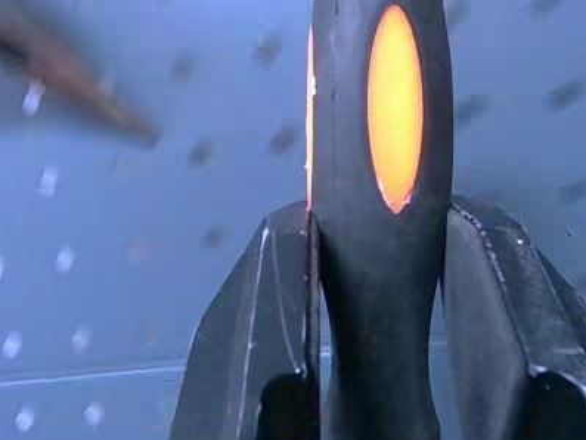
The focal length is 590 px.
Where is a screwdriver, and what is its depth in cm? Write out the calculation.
Position in the image: (380, 95)
Edges: (309, 205), (449, 205)
Apparent size = 449 - 309 = 140 px
Actual size ≈ 2.1 cm
Distance = focal length × actual size / apparent size = 590 × 2.1 / 140 = 8.8 cm
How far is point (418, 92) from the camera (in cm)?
8.6
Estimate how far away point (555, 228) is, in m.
0.148
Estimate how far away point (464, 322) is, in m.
0.081
